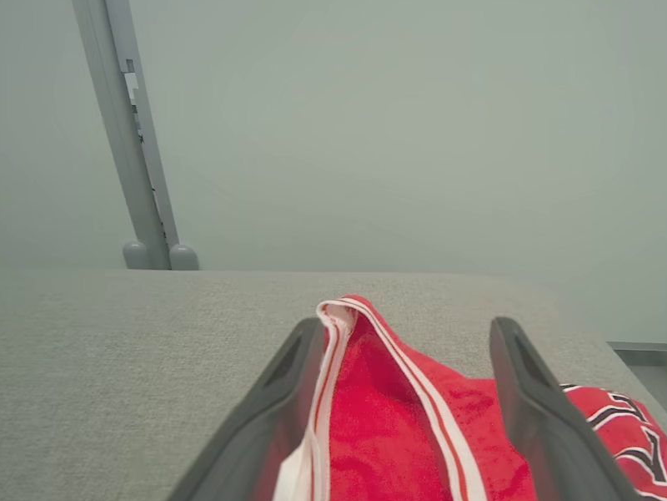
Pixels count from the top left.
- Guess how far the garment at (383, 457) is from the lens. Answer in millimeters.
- 167 mm.
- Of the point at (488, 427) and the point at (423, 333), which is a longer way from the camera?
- The point at (423, 333).
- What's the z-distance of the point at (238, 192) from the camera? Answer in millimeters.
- 658 mm.
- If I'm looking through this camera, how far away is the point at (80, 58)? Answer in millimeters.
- 599 mm.
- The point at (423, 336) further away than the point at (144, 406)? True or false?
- True.
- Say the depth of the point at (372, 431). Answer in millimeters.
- 179 mm.
